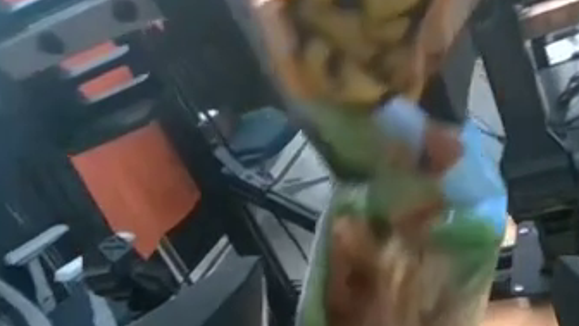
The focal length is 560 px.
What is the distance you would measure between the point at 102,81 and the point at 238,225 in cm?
53.1

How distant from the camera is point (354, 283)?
3.19 inches

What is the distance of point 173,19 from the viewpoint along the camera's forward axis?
14.5 cm

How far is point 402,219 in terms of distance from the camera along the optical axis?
7.6cm

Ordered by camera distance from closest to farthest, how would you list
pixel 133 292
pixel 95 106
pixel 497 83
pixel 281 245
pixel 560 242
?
pixel 95 106 < pixel 497 83 < pixel 560 242 < pixel 281 245 < pixel 133 292

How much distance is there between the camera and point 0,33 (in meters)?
0.15

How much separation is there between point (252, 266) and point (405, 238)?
32 millimetres

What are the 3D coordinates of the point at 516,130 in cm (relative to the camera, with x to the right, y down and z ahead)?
(21.2, -3.1, 49.5)

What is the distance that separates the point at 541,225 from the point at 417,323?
0.52 m

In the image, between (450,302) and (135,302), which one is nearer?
(450,302)

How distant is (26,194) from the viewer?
232.8cm

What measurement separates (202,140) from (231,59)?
513mm

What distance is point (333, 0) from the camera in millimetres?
72

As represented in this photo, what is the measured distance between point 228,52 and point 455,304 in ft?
0.29

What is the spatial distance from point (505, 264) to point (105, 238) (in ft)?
1.86

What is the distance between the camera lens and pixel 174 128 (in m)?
0.66

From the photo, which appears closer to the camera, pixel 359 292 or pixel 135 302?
pixel 359 292

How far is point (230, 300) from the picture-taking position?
8.3 centimetres

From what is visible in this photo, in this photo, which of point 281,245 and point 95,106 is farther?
point 281,245

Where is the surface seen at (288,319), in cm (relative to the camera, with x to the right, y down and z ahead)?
(0.1, 20.5, 72.2)

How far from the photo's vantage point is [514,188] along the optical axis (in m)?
0.51

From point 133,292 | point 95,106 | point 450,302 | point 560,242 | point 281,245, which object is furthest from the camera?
point 133,292

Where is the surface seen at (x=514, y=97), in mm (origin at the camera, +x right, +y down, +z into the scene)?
(206, -60, 487)
